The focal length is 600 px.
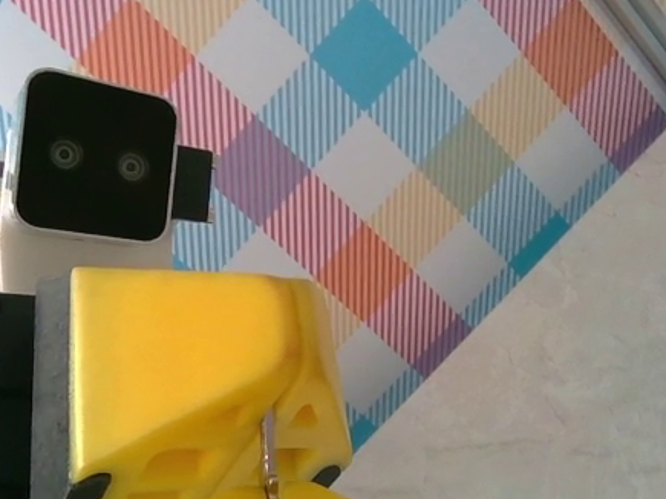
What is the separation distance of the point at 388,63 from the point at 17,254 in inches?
23.48

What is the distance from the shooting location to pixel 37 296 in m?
0.115

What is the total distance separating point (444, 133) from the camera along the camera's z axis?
2.368 feet

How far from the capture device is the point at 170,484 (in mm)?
88

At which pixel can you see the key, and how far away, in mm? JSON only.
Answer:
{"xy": [271, 463], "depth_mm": 88}

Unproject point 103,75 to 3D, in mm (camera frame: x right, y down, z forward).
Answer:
(-239, -181, 614)

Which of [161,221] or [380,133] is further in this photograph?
[380,133]

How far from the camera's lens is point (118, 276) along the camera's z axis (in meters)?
0.089

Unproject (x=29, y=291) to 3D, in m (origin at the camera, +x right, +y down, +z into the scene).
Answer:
(-0.080, 0.011, 0.151)

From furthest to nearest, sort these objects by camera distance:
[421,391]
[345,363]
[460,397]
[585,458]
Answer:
[345,363], [421,391], [460,397], [585,458]

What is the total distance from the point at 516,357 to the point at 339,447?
548mm

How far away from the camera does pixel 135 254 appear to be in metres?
0.163

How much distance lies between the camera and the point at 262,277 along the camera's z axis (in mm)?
86

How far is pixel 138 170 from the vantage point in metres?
0.162

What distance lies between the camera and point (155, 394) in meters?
0.080

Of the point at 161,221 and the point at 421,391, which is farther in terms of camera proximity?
the point at 421,391

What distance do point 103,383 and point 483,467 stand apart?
51.5 cm

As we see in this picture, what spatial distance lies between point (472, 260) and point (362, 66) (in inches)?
10.50
